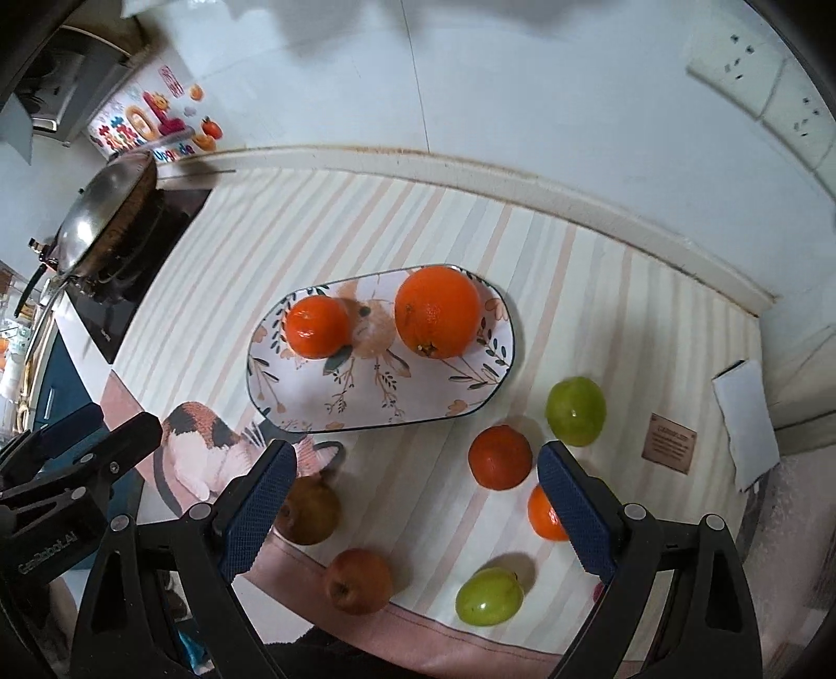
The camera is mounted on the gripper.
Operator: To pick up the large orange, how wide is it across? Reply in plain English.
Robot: It's about 7.5 cm across.
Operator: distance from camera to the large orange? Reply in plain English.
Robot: 25.5 cm from the camera.
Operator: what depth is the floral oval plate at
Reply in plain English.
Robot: Around 30.9 cm.
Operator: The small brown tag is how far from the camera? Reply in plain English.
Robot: Around 25.8 cm.
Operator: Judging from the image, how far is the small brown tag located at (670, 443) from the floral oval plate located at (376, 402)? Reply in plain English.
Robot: It's about 31.8 cm.
